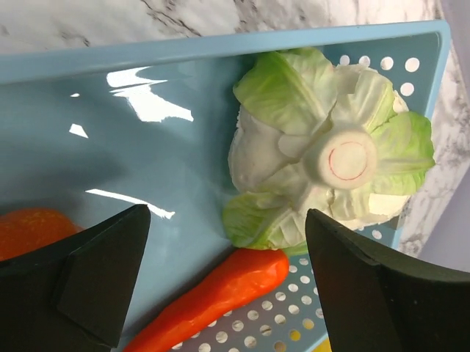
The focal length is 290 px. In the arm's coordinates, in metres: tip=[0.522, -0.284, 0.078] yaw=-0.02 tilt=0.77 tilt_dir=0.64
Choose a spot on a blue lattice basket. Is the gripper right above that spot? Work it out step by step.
Blue lattice basket: at (113, 127)
Going straight down, the gripper lands at: (178, 182)
Gap right in the image ≈ -0.034 m
Gap up in the image ≈ 0.041 m
Image right, in the arm's axes = (cos(yaw), sin(yaw)) = (cos(-0.02), sin(-0.02)) = (1.000, -0.020)
Image up, in the arm's axes = (-sin(yaw), cos(yaw)) = (0.020, 1.000)
Move = gap right · image right + gap up · image up = -0.034 · (1.000, -0.020) + 0.041 · (0.020, 1.000) = (-0.033, 0.042) m
Goal = tip + move = (0.522, -0.284) + (-0.033, 0.042) = (0.489, -0.242) m
Length of the move = √((-0.033)² + 0.042²) = 0.053 m
Lined up (within 0.02 m)? 0.053 ≥ 0.02, so no
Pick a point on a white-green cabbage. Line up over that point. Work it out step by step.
White-green cabbage: at (328, 141)
Going straight down, the gripper lands at: (178, 182)
Gap right in the image ≈ 0.048 m
Gap up in the image ≈ 0.037 m
Image right, in the arm's axes = (cos(yaw), sin(yaw)) = (cos(-0.02), sin(-0.02)) = (1.000, -0.020)
Image up, in the arm's axes = (-sin(yaw), cos(yaw)) = (0.020, 1.000)
Move = gap right · image right + gap up · image up = 0.048 · (1.000, -0.020) + 0.037 · (0.020, 1.000) = (0.049, 0.036) m
Goal = tip + move = (0.522, -0.284) + (0.049, 0.036) = (0.571, -0.248) m
Length of the move = √(0.049² + 0.036²) = 0.061 m
Lined up to begin with (within 0.02 m)? 0.061 ≥ 0.02, so no
